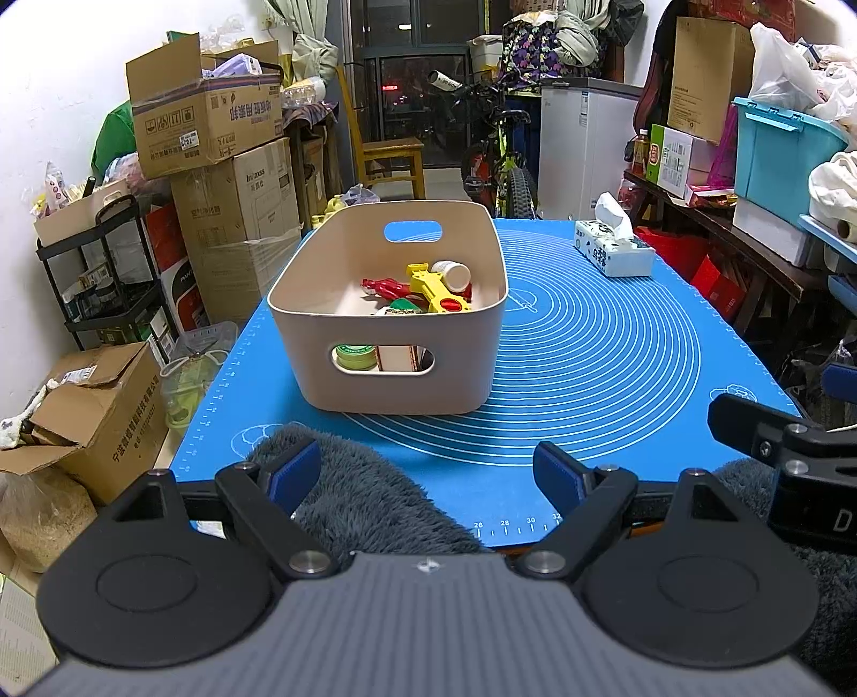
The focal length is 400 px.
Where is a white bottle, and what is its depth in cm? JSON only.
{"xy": [453, 272], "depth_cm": 51.0}
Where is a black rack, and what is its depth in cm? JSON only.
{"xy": [102, 283], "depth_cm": 89.2}
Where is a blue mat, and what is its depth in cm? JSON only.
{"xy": [589, 353], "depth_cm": 43.3}
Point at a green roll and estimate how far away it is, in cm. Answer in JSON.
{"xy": [354, 357], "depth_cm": 41.3}
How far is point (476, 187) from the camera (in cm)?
142.5
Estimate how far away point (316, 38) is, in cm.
152.5
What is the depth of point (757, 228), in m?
0.74
